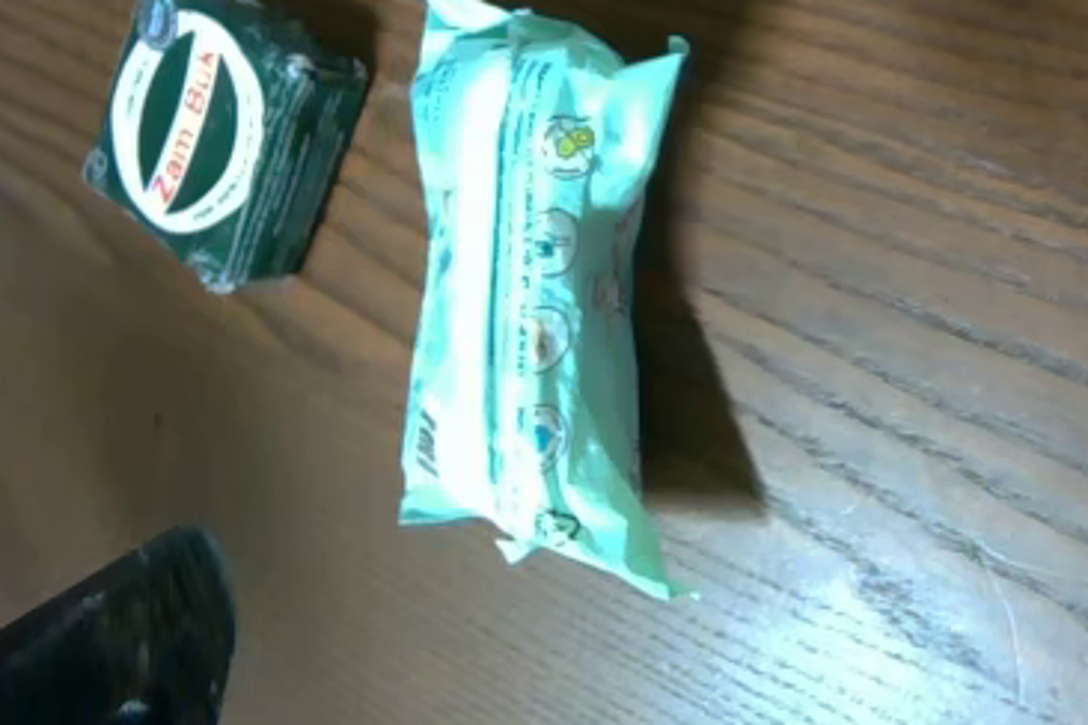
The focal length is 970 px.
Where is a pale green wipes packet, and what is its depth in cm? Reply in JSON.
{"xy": [539, 120], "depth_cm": 17.3}
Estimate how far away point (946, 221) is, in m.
0.183
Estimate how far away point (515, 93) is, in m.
0.177
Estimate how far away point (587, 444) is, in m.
0.184
